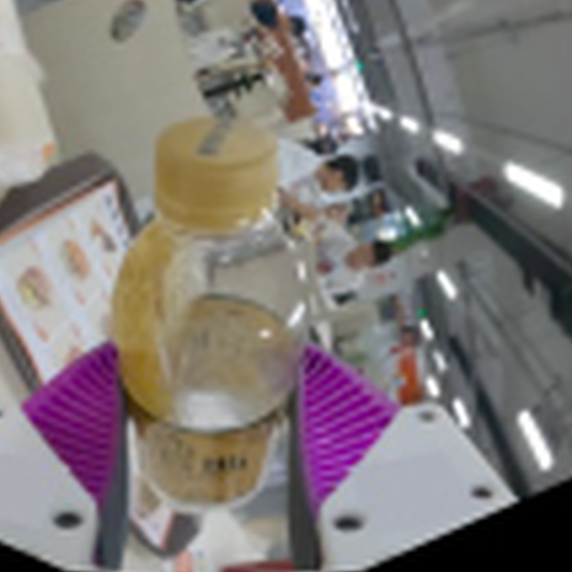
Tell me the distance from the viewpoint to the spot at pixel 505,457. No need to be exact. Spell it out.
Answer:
Six hundred eighty-two centimetres
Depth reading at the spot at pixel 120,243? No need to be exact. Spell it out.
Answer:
Fifty-three centimetres
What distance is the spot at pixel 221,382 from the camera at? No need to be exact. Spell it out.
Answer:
Eleven centimetres
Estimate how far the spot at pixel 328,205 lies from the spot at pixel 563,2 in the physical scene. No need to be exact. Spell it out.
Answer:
Two hundred eighty-seven centimetres
